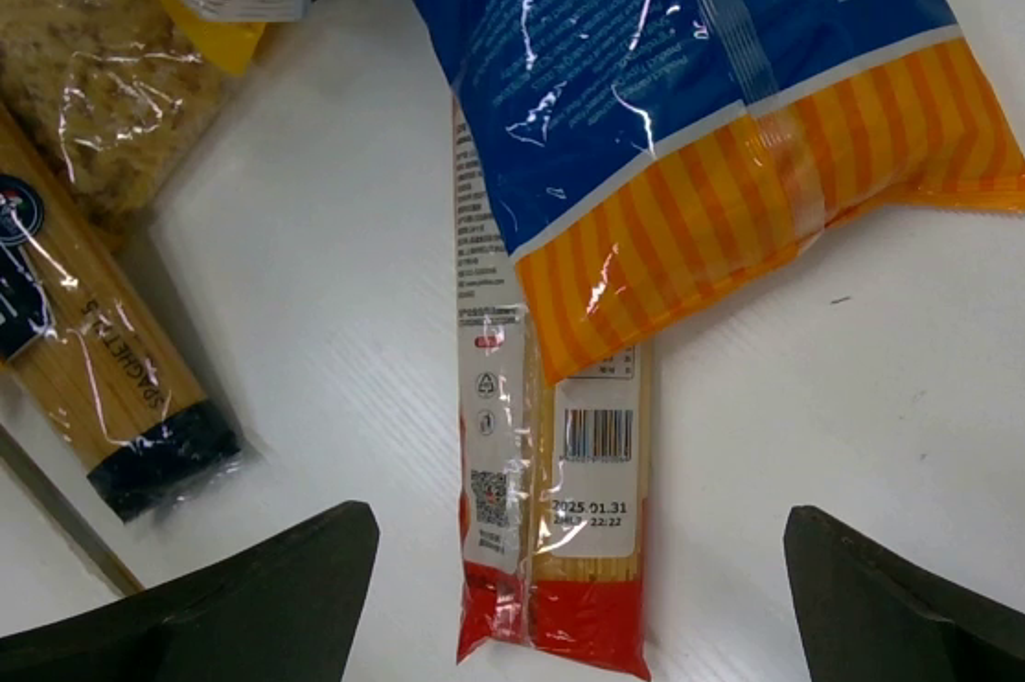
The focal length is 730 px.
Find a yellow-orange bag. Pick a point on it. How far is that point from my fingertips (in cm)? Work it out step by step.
Where the fingertips would meet: pixel (576, 521), depth ≈ 14.9 cm
Yellow-orange bag: pixel (672, 140), depth ≈ 23.0 cm
Forward = object depth − fingertip depth = 23.0 − 14.9 = 8.1 cm
Right of the fingertips ≈ 2.7 cm
Down from the fingertips ≈ -11.1 cm
Distance = √(forward² + right² + down²) = √(8.1² + 2.7² + (-11.1)²) = 14.0 cm
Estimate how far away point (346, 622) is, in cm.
13.8
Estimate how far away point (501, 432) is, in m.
0.291
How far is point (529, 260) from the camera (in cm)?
26.5
